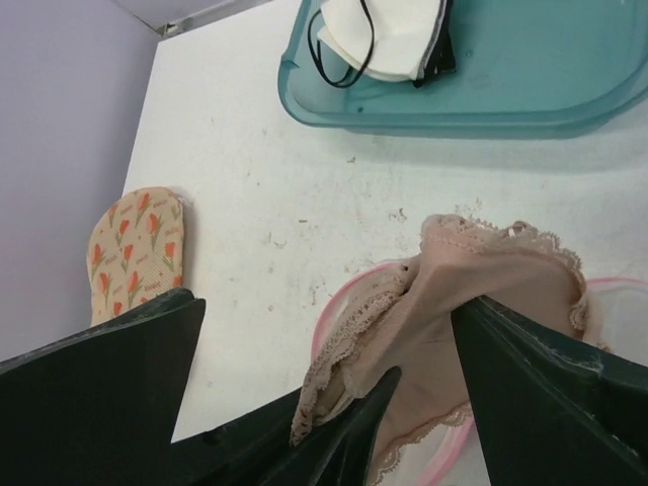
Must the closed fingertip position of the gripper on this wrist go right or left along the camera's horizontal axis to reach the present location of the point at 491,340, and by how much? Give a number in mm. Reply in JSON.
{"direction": "right", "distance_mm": 44}

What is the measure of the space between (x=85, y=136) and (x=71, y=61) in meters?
0.121

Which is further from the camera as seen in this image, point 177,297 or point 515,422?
point 177,297

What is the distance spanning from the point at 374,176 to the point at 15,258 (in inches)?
21.71

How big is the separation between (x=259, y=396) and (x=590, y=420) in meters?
0.468

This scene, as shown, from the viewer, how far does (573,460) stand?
7.8 cm

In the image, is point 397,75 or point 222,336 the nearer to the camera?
point 397,75

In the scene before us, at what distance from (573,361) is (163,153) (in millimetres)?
727

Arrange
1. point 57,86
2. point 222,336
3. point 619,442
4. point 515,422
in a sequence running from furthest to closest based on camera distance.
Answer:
point 57,86
point 222,336
point 515,422
point 619,442

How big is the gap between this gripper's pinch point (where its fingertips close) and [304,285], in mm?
359

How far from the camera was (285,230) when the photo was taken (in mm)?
542

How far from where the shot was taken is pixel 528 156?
405 millimetres

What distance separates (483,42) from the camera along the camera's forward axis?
1.501ft

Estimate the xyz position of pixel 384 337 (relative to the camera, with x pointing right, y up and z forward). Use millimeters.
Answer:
(17, -26, 121)

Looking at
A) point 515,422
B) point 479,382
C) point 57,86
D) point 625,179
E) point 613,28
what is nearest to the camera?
point 515,422

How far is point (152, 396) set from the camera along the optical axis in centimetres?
11.5

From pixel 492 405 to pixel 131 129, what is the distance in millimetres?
843

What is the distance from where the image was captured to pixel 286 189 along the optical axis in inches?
21.92

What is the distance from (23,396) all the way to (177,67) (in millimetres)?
791

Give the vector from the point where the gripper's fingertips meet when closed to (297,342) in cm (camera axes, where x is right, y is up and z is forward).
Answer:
(-3.0, -9.3, 34.3)

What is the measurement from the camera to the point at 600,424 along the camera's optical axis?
0.071 m

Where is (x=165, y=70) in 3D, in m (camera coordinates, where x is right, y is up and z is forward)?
(-0.279, 0.305, 0.777)

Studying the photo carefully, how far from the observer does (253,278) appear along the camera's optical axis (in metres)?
0.550

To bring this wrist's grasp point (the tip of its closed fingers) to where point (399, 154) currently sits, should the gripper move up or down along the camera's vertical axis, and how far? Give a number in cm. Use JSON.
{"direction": "up", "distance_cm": 11.5}

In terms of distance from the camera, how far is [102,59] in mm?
766

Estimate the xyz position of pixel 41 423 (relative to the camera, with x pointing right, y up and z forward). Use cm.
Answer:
(-4.6, -2.9, 7.2)
